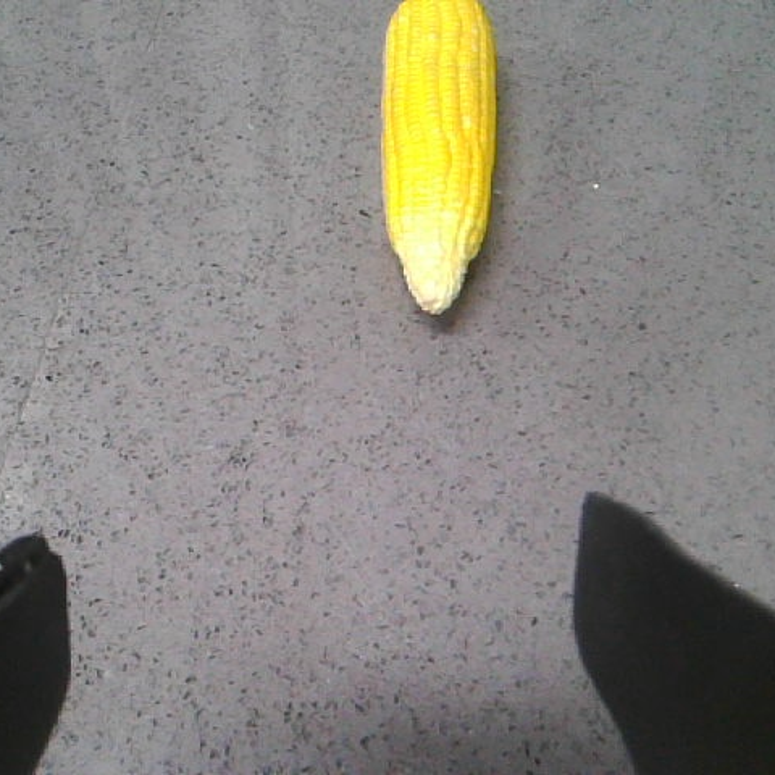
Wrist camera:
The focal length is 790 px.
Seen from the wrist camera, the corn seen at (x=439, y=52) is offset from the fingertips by 5.1cm to the right.
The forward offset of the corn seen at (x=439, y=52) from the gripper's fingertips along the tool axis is 28.1cm.
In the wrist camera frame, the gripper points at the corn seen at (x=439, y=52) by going up.
